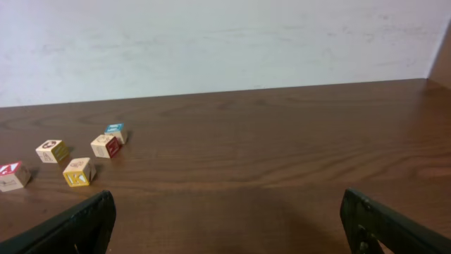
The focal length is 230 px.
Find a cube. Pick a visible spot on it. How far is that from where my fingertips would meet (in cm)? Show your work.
Where the fingertips would meet: at (222, 210), depth ≈ 9.5 cm
Cube: at (15, 173), depth ≈ 33.6 cm
Ahead = object depth - fingertip depth = 33.6 - 9.5 = 24.1 cm
Right of the fingertips ≈ -30.9 cm
Down from the fingertips ≈ 3.6 cm
Straight-line distance = sqrt(ahead^2 + right^2 + down^2) = sqrt(24.1^2 + (-30.9)^2 + 3.6^2) = 39.4 cm
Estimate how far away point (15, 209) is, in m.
0.316
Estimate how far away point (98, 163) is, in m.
0.392
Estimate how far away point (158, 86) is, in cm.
59.6
